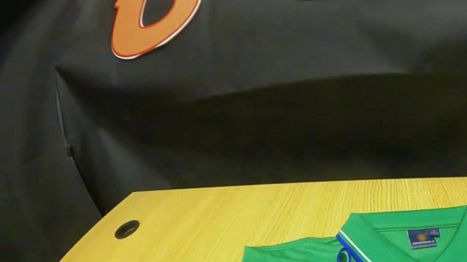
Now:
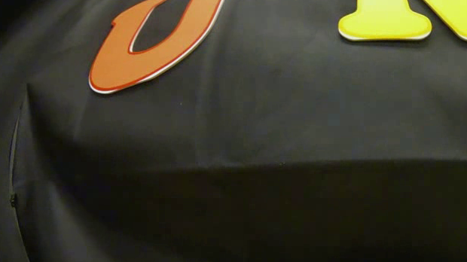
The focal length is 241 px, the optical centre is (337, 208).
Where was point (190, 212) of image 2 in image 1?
[210, 126]
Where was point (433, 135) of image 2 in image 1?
[366, 58]
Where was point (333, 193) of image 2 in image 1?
[299, 101]
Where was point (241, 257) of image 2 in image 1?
[246, 152]
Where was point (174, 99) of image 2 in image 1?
[187, 55]
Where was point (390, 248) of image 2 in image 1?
[344, 139]
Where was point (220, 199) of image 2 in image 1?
[228, 114]
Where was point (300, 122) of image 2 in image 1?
[273, 58]
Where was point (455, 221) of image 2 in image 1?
[392, 120]
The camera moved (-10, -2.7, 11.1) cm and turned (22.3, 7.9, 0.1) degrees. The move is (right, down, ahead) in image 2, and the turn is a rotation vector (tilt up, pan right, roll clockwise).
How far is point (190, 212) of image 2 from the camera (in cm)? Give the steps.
Same point in image 1: (210, 126)
Lens distortion: too large to triangulate
Depth: about 26.2 cm
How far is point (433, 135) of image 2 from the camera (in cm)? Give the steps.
Same point in image 1: (366, 58)
Lens distortion: too large to triangulate
Depth: about 22.0 cm
